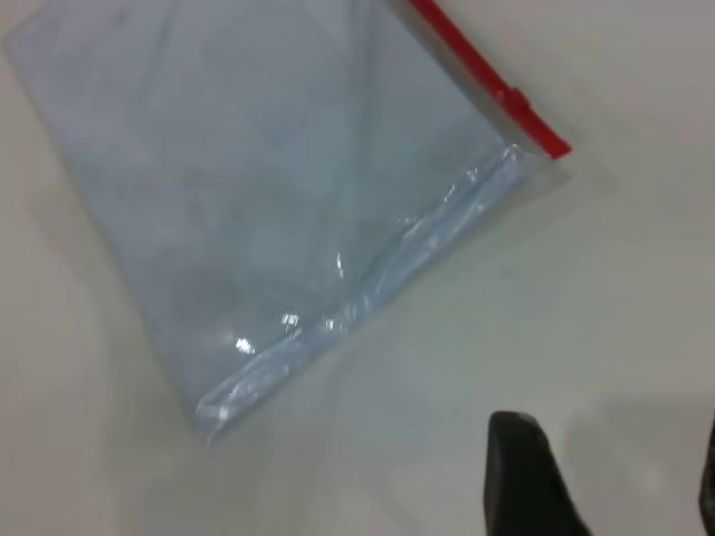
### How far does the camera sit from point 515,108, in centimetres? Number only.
32.4

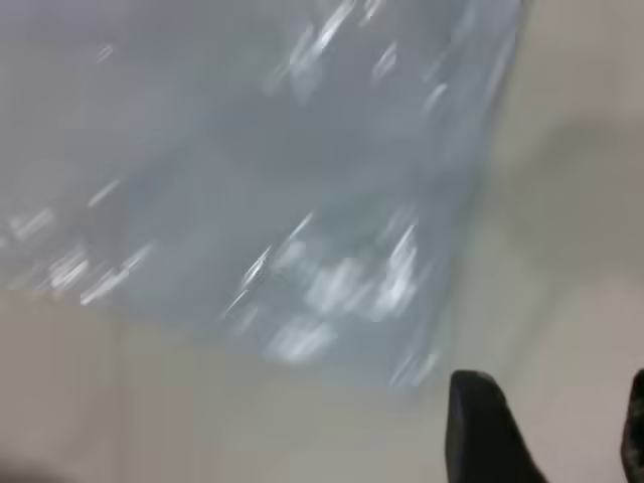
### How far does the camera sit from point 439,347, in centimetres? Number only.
23.3

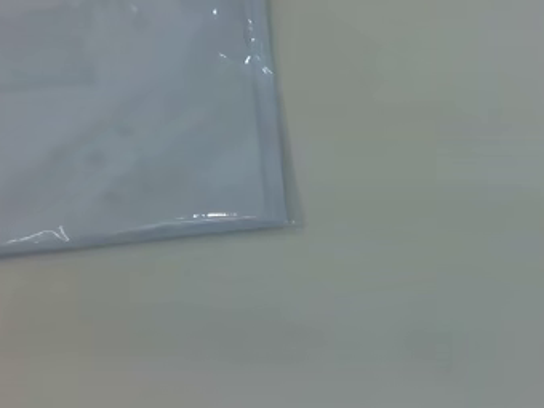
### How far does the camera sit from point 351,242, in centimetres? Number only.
52.6

